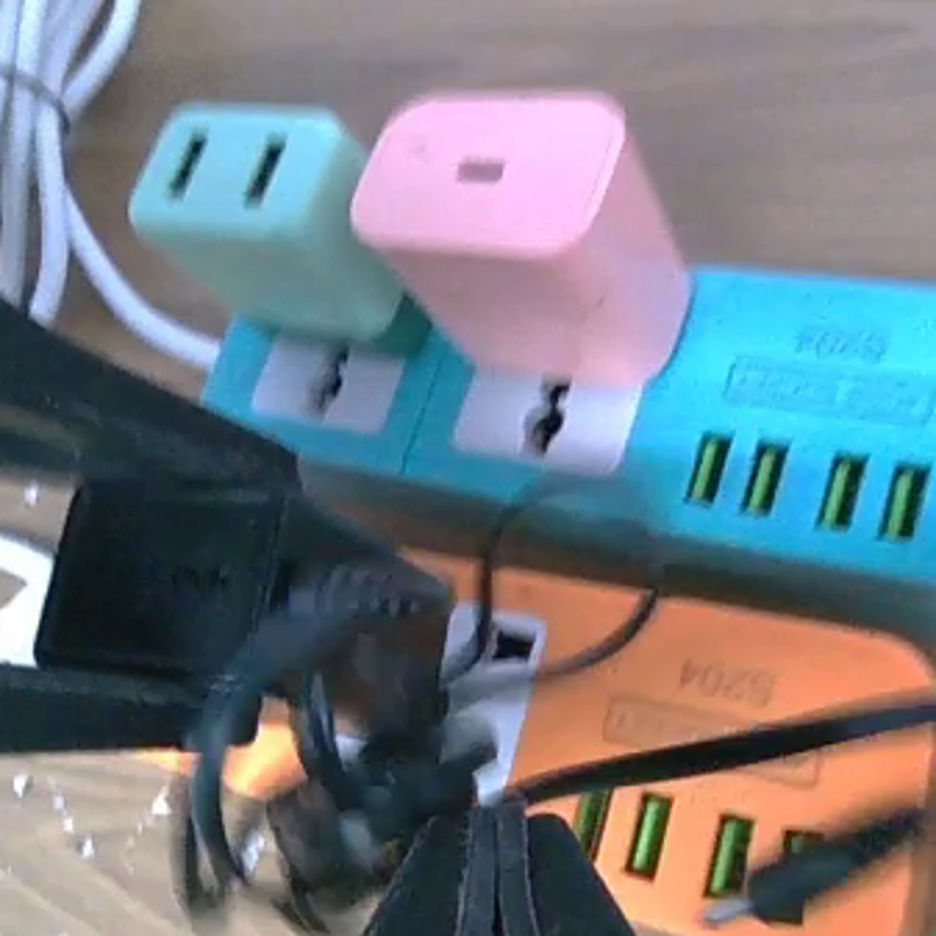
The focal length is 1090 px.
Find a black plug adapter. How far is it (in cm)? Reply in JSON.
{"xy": [173, 567], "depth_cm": 13.2}
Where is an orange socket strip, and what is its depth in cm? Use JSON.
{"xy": [709, 670], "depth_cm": 16.6}
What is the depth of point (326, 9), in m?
0.30
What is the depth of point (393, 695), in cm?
15.1
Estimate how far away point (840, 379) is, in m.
0.17
